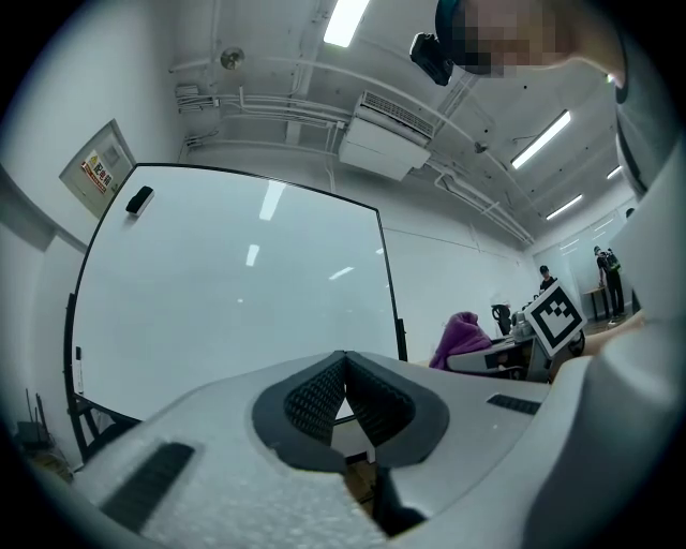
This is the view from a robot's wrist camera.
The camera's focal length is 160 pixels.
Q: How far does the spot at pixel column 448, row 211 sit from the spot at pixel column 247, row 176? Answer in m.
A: approx 2.796 meters
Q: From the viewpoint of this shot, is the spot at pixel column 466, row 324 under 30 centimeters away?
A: yes
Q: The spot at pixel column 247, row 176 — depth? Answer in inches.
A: Close to 21.5 inches.
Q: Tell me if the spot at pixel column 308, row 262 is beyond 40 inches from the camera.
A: no
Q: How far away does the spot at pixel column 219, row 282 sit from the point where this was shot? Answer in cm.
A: Around 39.8 centimeters.
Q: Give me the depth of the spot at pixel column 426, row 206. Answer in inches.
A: 81.5 inches from the camera.
